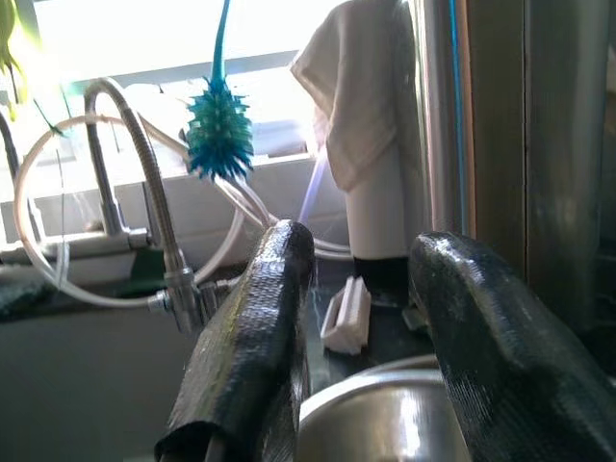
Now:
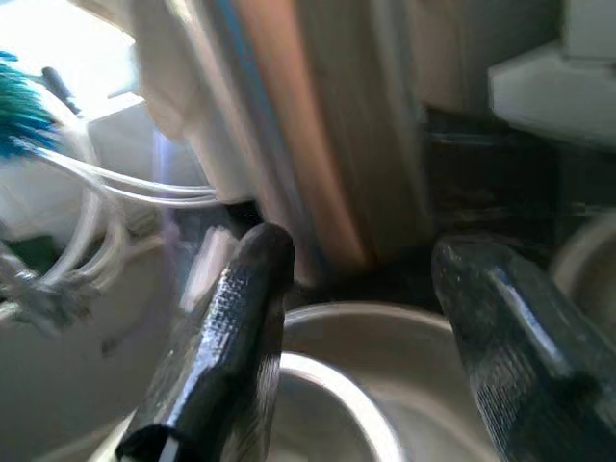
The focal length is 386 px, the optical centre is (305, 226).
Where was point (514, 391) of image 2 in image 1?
on the gripper
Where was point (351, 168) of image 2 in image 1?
[526, 241]
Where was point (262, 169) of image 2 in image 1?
[443, 224]
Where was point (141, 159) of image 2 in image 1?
[287, 211]
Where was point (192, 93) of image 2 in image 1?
[371, 159]
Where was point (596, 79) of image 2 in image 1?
out of view
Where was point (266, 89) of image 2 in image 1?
[474, 155]
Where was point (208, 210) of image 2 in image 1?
[334, 268]
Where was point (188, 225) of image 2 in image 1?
[315, 276]
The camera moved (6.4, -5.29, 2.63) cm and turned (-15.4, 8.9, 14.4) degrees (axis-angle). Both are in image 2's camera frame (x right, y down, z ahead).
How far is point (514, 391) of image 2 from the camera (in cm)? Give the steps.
Same point in image 1: it moves with the camera, so can't triangulate
Estimated depth: about 6.2 cm
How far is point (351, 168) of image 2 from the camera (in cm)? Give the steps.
Same point in image 1: (526, 241)
Lens distortion: small
With the camera's turn undone = (526, 241) rotated by (15.4, -8.9, -14.4) degrees = (444, 92)
Disparity in x = 444 - 351 = 93 px
Pixels from centre = 444 - 305 = 139 px
Depth = (focal length * move right - pixels from centre * move ahead) / disparity = (386 * 6.4 - 139 * 2.63) / 93 = (2470.4 - 365.57) / 93 = 2104.83 / 93 = 22.6 cm
